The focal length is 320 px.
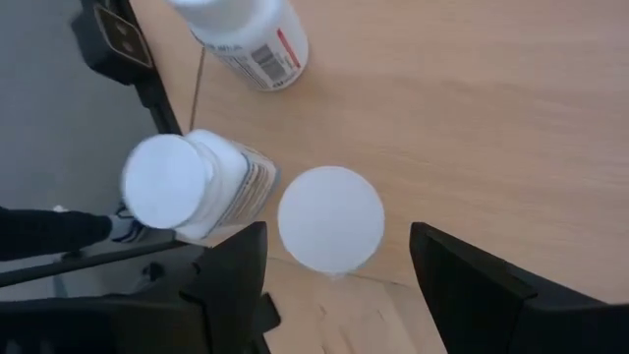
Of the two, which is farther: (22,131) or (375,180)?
(22,131)

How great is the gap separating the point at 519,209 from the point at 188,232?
0.576 feet

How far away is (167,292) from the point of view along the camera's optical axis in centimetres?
6.0

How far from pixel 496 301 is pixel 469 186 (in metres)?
0.131

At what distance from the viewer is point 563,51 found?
0.177 meters

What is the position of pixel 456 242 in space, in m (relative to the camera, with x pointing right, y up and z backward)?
(0.040, -0.017, -0.087)

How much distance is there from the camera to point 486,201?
0.180 metres

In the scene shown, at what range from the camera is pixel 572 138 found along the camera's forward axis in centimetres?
17.3

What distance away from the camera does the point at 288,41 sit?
17.8cm

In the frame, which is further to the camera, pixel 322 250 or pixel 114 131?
pixel 114 131

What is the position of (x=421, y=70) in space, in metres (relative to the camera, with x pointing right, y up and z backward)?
(0.066, 0.066, -0.192)

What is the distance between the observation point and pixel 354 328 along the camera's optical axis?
0.235m

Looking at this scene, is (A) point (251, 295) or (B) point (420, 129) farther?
(B) point (420, 129)

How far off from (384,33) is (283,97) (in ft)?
0.246

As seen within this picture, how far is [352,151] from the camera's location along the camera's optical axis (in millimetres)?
198

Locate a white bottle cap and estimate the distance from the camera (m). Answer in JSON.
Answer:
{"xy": [330, 218], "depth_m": 0.129}

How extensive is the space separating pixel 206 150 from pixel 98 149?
1.415m

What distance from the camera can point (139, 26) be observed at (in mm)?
291
